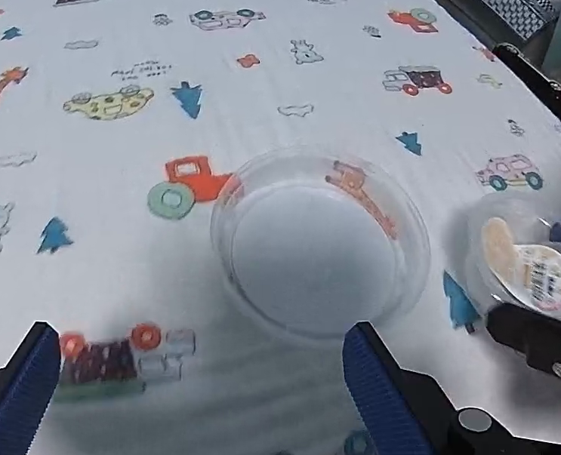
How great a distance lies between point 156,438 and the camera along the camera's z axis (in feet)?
0.495

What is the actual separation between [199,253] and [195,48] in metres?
0.150

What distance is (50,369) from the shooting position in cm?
9.9

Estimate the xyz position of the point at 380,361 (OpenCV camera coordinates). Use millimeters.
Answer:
(23, 30, 101)

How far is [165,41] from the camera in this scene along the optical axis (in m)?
0.278

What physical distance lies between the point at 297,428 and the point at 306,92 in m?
0.186

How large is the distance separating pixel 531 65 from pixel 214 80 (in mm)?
760

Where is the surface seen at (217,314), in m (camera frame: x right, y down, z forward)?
(-0.024, 0.035, 0.183)

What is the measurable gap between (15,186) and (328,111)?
0.174 m

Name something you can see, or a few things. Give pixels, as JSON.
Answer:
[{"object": "clear plastic container", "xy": [320, 243]}]

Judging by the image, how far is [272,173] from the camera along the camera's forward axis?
227 mm

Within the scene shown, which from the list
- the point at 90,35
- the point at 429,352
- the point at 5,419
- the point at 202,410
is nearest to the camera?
the point at 5,419

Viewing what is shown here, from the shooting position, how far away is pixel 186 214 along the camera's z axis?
20.7 cm

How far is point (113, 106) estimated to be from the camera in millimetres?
239

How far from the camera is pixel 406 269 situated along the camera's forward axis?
0.686ft

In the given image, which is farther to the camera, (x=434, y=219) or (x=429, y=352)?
(x=434, y=219)

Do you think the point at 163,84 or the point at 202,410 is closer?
the point at 202,410

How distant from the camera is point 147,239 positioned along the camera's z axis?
0.196 meters
